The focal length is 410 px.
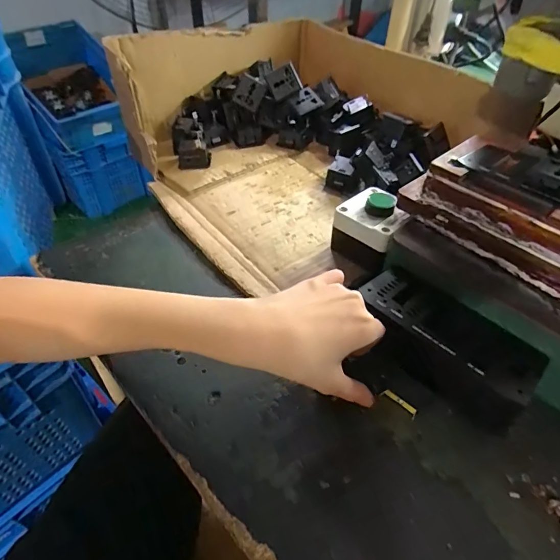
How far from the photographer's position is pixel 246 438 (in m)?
0.306

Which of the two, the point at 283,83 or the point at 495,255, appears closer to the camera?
the point at 495,255

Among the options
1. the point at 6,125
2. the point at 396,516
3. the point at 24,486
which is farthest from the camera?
the point at 24,486

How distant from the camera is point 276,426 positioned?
312mm

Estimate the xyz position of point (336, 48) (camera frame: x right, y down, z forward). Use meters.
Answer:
(0.085, -0.350, 0.615)

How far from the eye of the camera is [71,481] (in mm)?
478

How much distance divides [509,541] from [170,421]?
0.242 meters

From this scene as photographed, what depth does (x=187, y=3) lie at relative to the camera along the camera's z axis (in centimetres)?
145.0

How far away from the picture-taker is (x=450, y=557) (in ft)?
0.830

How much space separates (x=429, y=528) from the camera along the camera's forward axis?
0.867 feet

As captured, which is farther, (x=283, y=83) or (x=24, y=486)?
(x=24, y=486)

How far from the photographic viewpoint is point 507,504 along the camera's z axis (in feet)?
0.899

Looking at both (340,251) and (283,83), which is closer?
(340,251)

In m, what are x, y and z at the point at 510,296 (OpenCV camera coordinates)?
(0.186, 0.013, 0.328)

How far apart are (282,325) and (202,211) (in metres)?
0.263

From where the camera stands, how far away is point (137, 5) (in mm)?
1396

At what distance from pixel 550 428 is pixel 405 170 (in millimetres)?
289

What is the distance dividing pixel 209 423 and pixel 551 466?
25.1 cm

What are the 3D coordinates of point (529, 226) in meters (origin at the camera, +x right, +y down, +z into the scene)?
(0.197, -0.043, 0.321)

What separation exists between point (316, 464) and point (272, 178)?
1.186 ft

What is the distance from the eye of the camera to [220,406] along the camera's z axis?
0.322 metres

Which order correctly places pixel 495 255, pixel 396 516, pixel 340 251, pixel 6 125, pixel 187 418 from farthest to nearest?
pixel 6 125 > pixel 340 251 > pixel 495 255 > pixel 187 418 > pixel 396 516

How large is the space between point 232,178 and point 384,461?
375mm
